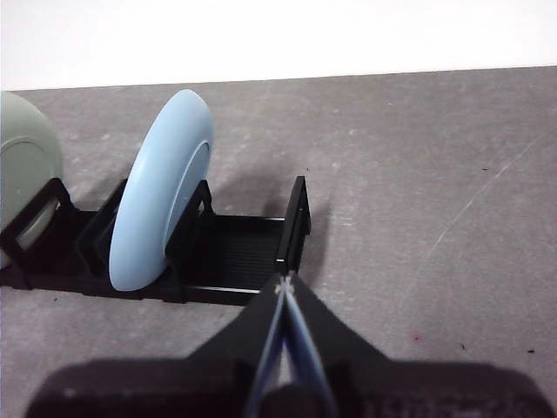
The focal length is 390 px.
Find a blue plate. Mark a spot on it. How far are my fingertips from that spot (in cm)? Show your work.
Where the fingertips would meet: at (285, 283), depth ~ 13.4 cm
Blue plate: at (171, 165), depth ~ 30.1 cm
Ahead = object depth - fingertip depth = 30.1 - 13.4 = 16.7 cm
Right of the fingertips ~ -8.8 cm
Down from the fingertips ~ -5.9 cm
Straight-line distance = sqrt(ahead**2 + right**2 + down**2) = sqrt(16.7**2 + (-8.8)**2 + (-5.9)**2) = 19.8 cm
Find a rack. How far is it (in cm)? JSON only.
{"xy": [223, 257], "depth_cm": 43.8}
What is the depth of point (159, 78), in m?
0.819
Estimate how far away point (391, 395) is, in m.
0.052
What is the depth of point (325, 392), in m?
0.074
